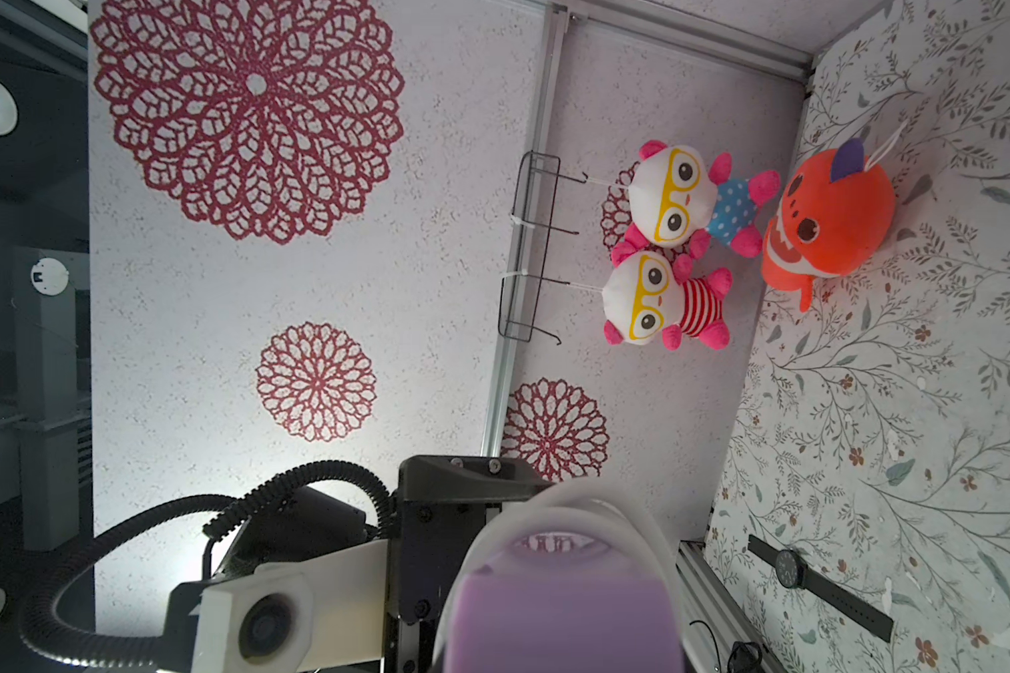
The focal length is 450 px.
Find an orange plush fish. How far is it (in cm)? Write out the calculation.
Position in the image: (830, 227)
Edge pixels: (795, 173), (881, 242)
Apparent span = √((881 − 795)² + (242 − 173)²) = 110 px
Real span ≈ 10.5 cm
Depth = focal length × real span / apparent span = 450 × 10.5 / 110 = 43.0 cm
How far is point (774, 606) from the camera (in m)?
0.547
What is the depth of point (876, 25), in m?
0.512
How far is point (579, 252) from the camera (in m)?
0.682
